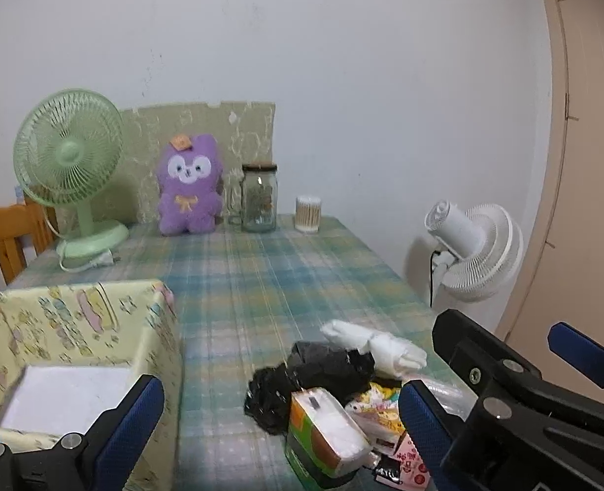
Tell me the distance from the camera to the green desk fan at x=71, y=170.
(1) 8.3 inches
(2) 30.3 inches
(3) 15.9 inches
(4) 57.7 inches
3
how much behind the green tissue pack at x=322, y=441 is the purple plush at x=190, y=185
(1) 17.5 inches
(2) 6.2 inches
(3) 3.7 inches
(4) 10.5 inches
1
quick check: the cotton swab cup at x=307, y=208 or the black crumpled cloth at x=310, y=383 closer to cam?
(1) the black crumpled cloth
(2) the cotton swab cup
1
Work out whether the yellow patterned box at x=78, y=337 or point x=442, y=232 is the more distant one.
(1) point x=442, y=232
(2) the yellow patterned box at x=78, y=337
1
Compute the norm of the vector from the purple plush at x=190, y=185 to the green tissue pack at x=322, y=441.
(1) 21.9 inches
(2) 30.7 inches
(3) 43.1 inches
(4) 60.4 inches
1
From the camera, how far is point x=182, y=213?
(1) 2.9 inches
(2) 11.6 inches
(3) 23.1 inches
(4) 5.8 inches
3
